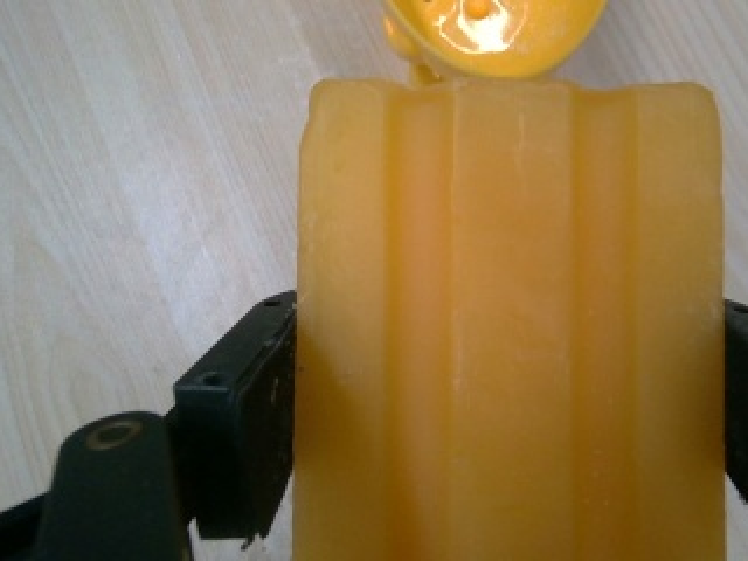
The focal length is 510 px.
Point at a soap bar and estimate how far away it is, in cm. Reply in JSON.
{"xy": [513, 316], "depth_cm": 7.6}
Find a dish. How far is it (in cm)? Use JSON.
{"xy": [492, 26], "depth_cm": 13.4}
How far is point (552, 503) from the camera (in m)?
0.076
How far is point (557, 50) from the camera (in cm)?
13.3
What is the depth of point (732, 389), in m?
0.079
